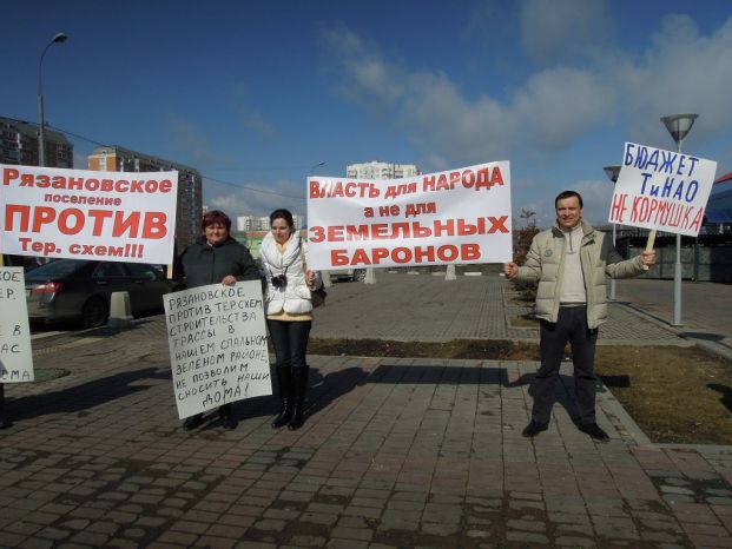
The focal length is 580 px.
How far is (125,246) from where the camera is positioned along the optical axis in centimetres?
554

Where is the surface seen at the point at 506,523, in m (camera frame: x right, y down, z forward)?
(0.82, 1.46, 3.40)

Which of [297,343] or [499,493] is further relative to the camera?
[297,343]

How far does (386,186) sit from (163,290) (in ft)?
35.4

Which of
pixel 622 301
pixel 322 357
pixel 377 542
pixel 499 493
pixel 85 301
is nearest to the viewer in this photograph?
pixel 377 542

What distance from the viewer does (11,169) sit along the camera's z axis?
5.59 meters

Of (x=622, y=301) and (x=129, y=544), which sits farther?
(x=622, y=301)

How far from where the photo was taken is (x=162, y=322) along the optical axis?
13.2m

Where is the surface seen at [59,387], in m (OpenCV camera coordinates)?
(-3.58, 1.32, 6.80)

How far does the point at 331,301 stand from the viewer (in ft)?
61.8

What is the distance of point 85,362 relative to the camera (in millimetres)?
8355

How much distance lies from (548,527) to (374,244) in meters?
3.08

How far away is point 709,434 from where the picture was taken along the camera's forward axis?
16.5 feet

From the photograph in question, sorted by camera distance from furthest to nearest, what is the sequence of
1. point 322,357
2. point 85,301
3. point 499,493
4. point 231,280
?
1. point 85,301
2. point 322,357
3. point 231,280
4. point 499,493

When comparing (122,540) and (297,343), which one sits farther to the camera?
(297,343)

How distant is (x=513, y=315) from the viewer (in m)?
13.7

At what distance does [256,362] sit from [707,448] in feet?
12.4

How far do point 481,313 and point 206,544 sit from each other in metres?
11.7

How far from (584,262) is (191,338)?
11.3 feet

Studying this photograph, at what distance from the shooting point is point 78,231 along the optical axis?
5.59 meters

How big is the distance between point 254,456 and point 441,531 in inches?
70.4

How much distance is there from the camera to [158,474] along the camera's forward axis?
165 inches

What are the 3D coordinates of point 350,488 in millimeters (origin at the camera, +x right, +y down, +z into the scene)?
(-103, 1442, 3924)
